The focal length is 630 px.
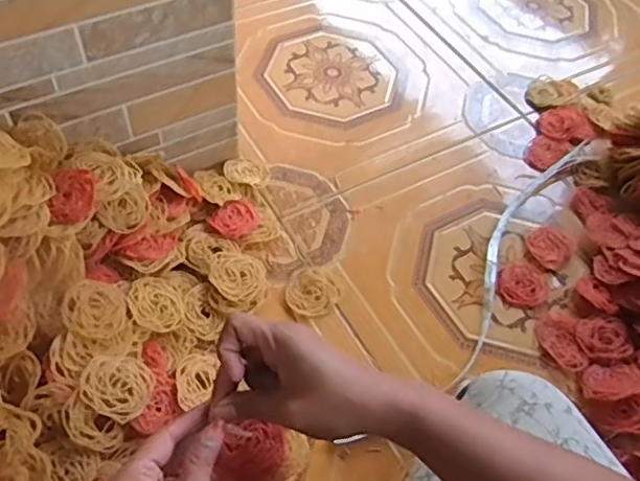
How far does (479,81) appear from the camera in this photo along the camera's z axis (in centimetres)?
94.0

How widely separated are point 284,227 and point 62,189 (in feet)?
0.846

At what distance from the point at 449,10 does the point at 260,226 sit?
0.561 metres

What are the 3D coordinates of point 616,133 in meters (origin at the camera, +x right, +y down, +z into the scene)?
(0.391, -0.142, 0.831)

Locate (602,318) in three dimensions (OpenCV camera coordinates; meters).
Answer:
(0.309, 0.085, 0.687)

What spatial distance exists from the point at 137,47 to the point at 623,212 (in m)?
0.601

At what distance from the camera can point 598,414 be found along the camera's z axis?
61.9 cm

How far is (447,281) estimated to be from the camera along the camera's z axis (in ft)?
2.363

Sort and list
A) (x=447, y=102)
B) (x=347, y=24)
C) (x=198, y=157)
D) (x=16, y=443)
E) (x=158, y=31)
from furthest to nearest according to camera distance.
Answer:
1. (x=347, y=24)
2. (x=447, y=102)
3. (x=198, y=157)
4. (x=158, y=31)
5. (x=16, y=443)

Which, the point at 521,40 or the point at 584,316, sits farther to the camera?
the point at 521,40

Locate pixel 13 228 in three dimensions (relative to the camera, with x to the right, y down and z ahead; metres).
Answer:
(-0.266, -0.010, 0.545)

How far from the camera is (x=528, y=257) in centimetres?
74.1

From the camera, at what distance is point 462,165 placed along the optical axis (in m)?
0.821

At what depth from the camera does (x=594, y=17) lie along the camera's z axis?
1.060 meters

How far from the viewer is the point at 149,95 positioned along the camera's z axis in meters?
0.657

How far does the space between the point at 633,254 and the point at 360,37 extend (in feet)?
1.705

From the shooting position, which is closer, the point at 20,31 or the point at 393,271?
the point at 20,31

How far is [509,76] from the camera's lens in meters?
0.955

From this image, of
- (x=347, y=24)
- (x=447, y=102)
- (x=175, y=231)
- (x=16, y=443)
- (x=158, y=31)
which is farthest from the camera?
(x=347, y=24)

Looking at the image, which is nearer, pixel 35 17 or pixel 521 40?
pixel 35 17

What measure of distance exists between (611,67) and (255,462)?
0.839m

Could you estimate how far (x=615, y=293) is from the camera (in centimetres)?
69.6

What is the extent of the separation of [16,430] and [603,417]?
538 millimetres
